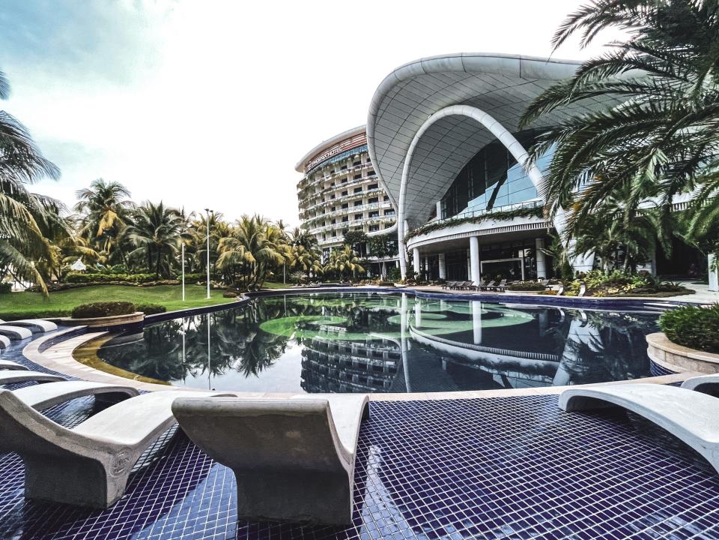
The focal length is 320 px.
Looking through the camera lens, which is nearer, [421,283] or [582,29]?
[582,29]

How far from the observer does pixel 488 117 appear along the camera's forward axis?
25.2 metres

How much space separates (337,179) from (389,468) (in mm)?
57884

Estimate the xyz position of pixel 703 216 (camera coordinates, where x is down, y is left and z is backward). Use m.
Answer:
(-1.65, -10.57, -9.92)

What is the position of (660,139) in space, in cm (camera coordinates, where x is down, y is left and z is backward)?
(-203, -470, -504)

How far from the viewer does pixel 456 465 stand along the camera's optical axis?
2697 mm

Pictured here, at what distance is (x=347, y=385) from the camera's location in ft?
19.2

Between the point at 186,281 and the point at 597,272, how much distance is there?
30.6m

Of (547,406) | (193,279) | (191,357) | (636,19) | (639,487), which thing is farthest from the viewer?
(193,279)

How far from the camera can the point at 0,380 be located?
12.2 feet

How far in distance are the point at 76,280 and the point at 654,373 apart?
96.7 ft

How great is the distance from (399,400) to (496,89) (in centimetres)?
2741

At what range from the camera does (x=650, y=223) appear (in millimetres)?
15891

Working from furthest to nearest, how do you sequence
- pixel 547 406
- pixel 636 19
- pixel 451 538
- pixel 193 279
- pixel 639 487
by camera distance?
pixel 193 279
pixel 636 19
pixel 547 406
pixel 639 487
pixel 451 538

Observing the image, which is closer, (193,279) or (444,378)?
(444,378)

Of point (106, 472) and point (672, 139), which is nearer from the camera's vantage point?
point (106, 472)

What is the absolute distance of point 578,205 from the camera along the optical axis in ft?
21.6

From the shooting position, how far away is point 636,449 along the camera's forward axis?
2.86 meters

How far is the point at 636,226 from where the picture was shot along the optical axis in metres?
15.7

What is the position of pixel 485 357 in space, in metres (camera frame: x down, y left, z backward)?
(1.95, -2.82, -7.23)

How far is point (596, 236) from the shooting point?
9602 mm

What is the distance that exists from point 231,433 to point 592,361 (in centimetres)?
750

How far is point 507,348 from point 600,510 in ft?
20.0
